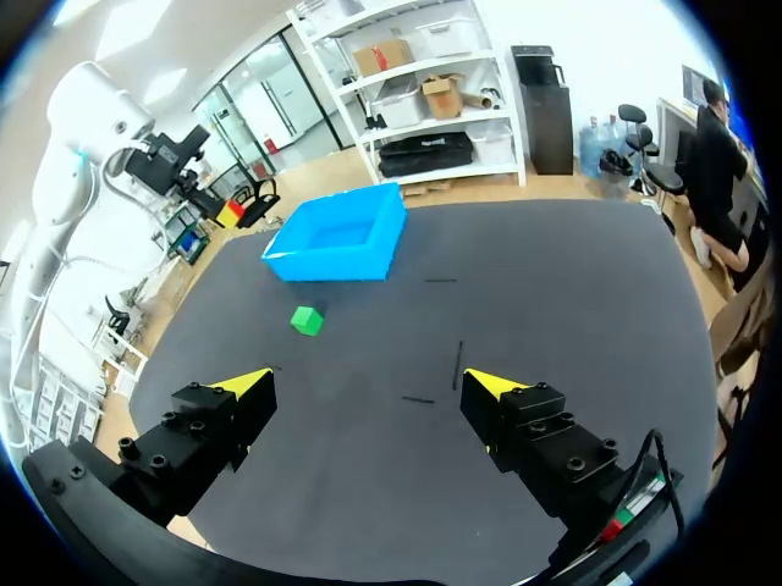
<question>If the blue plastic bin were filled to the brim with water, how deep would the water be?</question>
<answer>About 7 cm</answer>
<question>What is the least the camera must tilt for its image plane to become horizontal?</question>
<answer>About 43 degrees</answer>
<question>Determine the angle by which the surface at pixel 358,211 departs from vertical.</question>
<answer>About 4 degrees</answer>
